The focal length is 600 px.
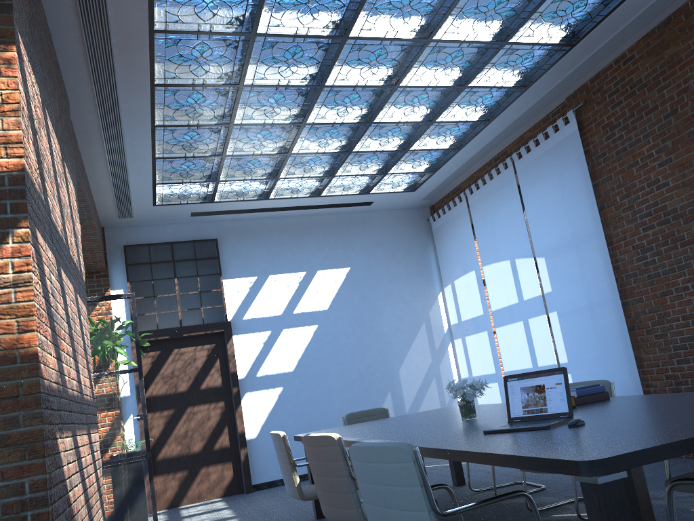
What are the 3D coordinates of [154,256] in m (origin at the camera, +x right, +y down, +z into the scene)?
(-2.79, -0.40, 8.71)

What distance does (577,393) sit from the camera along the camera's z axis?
3.99 meters

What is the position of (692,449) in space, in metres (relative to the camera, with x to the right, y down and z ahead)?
(1.16, 0.55, 2.02)

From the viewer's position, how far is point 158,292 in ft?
28.3

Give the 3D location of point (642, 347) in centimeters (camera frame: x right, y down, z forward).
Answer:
(302, 65, 615)

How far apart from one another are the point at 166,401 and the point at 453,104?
18.0 feet

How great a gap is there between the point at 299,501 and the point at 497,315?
3.71 meters

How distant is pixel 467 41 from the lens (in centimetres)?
535

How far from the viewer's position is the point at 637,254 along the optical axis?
6089 mm

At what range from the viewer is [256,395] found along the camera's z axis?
8763mm

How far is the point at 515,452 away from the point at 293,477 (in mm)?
2874

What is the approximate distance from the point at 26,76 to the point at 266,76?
266 cm

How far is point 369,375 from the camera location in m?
9.33

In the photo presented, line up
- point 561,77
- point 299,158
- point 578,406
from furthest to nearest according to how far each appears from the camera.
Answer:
1. point 299,158
2. point 561,77
3. point 578,406

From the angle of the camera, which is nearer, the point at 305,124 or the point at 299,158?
the point at 305,124

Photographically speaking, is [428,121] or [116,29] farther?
[428,121]

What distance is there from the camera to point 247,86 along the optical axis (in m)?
5.49

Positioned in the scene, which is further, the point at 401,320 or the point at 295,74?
the point at 401,320

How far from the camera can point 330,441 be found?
3636 millimetres

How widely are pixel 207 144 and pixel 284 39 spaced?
2018mm

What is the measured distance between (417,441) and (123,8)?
3520mm

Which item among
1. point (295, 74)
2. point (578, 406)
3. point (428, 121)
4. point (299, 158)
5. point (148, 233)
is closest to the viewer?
point (578, 406)

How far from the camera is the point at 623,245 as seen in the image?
6.25 m
